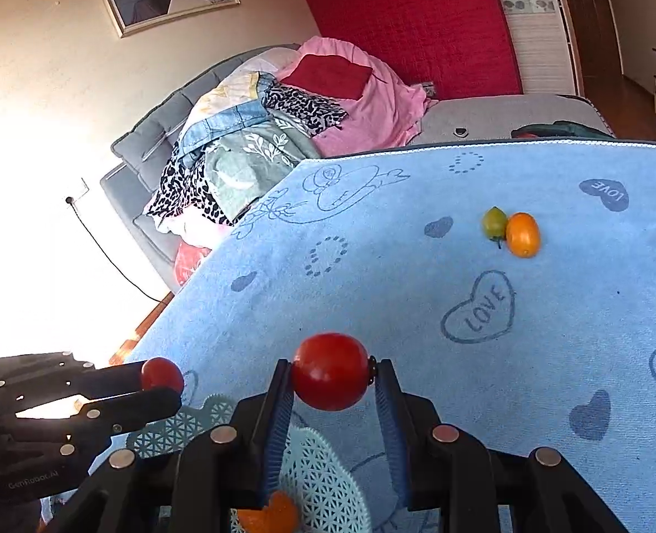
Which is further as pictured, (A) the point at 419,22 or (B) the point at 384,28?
(B) the point at 384,28

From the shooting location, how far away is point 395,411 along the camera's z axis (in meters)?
0.088

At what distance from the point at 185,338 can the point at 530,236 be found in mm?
375

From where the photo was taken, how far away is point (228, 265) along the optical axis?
451mm

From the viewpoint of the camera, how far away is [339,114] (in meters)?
1.338

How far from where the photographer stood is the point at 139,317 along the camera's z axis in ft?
5.827

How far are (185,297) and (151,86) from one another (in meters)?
1.906

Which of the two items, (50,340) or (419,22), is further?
(419,22)

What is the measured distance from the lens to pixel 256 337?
1.069ft

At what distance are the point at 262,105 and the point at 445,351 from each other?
1.256 meters

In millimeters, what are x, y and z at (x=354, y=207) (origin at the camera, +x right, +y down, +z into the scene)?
(34, -77, 443)

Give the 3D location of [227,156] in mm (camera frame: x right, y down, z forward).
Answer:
(-337, -375, 1080)

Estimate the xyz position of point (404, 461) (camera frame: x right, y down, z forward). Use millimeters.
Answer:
(18, 46, 69)

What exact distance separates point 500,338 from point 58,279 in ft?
6.279

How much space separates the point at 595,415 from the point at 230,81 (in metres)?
1.772

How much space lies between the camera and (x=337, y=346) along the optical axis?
11.3 cm

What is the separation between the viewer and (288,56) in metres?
1.978

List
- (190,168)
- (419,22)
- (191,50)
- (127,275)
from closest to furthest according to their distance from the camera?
(190,168)
(127,275)
(191,50)
(419,22)

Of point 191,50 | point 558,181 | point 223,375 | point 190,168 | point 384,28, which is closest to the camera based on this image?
point 223,375

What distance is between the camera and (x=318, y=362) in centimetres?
11.0

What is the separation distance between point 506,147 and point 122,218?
1.733 meters

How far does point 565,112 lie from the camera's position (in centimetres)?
135.1
